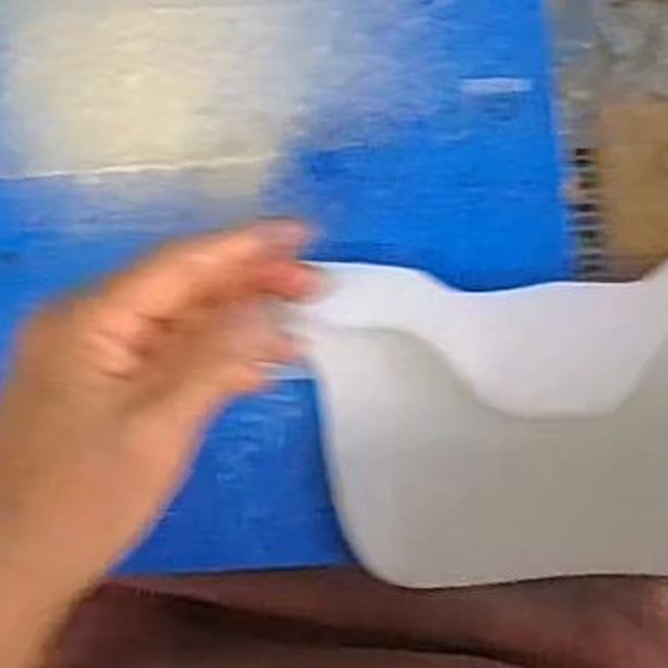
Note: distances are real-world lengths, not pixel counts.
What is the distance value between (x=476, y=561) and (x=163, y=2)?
28.7cm

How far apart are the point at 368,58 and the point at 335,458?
17.9cm

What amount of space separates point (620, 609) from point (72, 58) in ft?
1.178

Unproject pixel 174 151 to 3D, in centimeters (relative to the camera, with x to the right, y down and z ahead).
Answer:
(-7.2, -8.2, 46.1)

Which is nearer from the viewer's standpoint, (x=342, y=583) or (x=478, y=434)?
(x=478, y=434)

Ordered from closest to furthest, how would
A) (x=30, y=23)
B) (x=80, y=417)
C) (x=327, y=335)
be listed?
(x=80, y=417)
(x=327, y=335)
(x=30, y=23)

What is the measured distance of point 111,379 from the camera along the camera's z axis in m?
0.305

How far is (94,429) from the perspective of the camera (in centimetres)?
30.0

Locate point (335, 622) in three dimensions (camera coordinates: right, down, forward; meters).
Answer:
(0.001, 0.134, 0.488)

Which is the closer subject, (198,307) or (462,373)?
(198,307)

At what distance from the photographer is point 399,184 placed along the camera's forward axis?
45.3 centimetres

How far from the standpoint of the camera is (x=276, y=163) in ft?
1.491

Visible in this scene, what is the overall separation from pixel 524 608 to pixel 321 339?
0.563ft

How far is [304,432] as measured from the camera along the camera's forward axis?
44.1 cm

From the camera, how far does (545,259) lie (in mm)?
446

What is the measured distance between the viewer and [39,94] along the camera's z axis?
1.515 feet

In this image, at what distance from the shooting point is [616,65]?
0.457m

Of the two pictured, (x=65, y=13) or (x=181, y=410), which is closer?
(x=181, y=410)

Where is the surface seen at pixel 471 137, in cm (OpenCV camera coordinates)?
(6.1, -8.8, 45.4)

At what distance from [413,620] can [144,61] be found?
11.32 inches

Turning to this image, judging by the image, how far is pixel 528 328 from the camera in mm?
433

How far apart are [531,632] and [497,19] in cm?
28.4

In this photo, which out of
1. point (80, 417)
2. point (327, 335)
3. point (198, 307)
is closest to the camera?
point (80, 417)
